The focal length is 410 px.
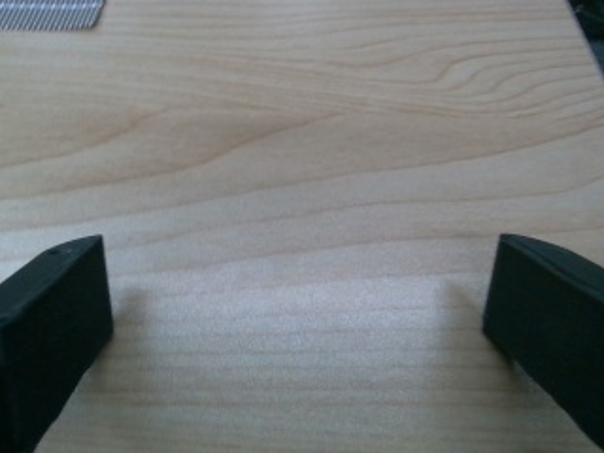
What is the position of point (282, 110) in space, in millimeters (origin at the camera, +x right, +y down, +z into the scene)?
(-7, -37, 130)

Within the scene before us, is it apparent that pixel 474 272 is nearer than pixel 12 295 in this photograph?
No

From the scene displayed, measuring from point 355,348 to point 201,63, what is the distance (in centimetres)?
10.4

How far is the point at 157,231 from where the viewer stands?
108 millimetres

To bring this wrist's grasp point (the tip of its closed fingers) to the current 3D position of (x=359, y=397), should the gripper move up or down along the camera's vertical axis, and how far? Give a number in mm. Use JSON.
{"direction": "down", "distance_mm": 32}

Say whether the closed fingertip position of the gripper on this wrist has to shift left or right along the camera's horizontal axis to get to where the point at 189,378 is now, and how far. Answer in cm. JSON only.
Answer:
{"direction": "left", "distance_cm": 2.4}

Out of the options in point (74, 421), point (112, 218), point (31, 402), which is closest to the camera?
point (31, 402)

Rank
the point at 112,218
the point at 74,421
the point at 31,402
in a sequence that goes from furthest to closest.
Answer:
the point at 112,218, the point at 74,421, the point at 31,402

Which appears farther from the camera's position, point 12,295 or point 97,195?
point 97,195

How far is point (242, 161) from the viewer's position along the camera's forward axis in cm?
12.0

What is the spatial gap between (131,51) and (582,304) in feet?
0.47

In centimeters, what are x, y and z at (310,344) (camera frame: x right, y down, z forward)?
(0.2, 2.8, 9.8)

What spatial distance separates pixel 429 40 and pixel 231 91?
2.88 inches

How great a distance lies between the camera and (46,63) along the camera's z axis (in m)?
0.13

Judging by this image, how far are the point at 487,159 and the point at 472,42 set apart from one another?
5.1 cm

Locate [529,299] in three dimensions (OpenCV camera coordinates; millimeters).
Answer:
(41, 13, 79)

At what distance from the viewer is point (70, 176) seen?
0.11 meters

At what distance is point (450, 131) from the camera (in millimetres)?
131

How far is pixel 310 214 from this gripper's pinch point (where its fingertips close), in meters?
0.01

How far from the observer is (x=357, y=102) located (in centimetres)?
13.3

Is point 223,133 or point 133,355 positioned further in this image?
point 223,133

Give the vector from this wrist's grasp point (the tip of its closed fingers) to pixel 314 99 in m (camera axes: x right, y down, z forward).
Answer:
(0.006, -0.047, 0.020)

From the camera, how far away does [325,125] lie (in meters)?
0.13

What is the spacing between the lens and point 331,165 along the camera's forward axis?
0.12 metres

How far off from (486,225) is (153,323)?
0.300ft

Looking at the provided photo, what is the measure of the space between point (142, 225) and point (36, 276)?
4.5 cm

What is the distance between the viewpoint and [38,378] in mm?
59
